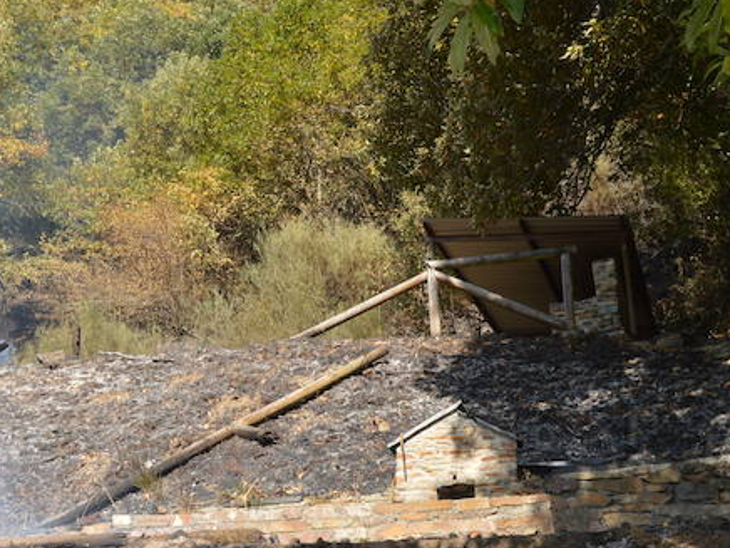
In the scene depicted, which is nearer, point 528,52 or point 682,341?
point 528,52

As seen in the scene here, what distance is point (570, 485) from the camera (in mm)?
8524

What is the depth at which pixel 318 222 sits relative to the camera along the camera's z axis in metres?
20.0

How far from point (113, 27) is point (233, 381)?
2579cm

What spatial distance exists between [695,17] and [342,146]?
16.3 meters

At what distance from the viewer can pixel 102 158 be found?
91.0 ft

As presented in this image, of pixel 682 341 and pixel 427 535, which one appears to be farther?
pixel 682 341

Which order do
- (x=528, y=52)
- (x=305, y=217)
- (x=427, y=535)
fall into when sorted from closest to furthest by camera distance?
(x=427, y=535) → (x=528, y=52) → (x=305, y=217)

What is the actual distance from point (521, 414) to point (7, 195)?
67.2 ft

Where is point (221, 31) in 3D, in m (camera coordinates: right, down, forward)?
(-4.37, -7.42, 32.66)

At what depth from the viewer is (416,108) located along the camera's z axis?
34.2 ft

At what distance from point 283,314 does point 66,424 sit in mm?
6280

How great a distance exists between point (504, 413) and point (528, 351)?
5.96 feet

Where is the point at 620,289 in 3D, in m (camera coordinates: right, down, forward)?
(2.96, 0.17, 12.50)

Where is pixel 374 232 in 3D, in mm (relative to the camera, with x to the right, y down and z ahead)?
(157, -715, 18286)

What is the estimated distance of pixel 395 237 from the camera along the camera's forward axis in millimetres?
18899

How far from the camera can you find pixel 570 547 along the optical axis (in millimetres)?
5581

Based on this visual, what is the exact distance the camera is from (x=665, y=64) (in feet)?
31.1

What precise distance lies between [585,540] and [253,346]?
792 cm

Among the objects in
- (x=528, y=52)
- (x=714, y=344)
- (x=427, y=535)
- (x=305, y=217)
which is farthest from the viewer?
(x=305, y=217)

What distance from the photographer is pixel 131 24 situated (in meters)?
34.2

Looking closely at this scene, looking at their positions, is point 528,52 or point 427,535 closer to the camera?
point 427,535

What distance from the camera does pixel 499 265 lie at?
12508mm
